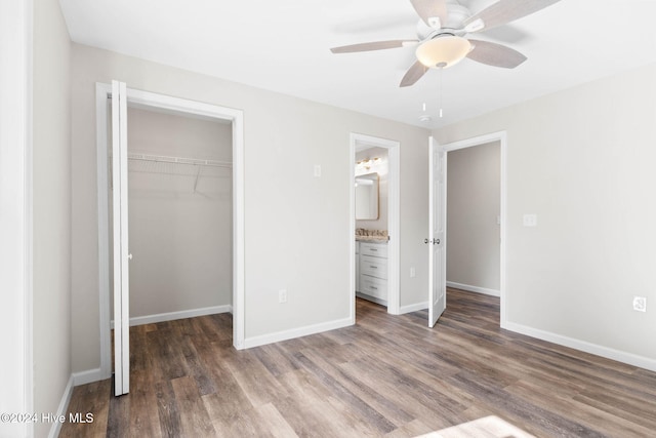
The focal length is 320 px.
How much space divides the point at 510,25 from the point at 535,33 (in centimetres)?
23

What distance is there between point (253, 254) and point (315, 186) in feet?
3.11

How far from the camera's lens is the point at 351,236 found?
3.62 metres

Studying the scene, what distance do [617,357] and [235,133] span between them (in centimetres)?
380

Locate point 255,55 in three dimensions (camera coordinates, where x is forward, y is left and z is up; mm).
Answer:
(2447, 548, 1235)

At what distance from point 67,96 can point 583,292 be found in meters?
4.34

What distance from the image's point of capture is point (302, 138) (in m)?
3.28

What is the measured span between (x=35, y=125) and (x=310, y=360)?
2349 mm

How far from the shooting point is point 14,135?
1169 mm

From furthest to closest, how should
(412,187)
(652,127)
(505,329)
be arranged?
(412,187) → (505,329) → (652,127)

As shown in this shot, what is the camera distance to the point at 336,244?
3523 mm

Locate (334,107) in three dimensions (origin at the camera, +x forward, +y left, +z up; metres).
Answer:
(3.48, -0.07, 1.21)

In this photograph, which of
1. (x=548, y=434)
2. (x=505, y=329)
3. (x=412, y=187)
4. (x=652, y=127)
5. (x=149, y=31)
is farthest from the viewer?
(x=412, y=187)

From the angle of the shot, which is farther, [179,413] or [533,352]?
[533,352]

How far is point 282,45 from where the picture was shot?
90.3 inches

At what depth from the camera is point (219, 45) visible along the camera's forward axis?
231cm

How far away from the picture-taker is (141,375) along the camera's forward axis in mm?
2406

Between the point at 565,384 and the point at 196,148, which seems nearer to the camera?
the point at 565,384

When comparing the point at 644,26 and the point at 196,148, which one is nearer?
the point at 644,26

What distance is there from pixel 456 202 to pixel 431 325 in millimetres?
2704

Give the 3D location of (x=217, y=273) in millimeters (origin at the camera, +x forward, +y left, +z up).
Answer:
(4102, 1400, -690)

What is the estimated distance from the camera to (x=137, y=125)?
3.60 metres

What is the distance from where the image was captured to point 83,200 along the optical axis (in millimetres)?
2285
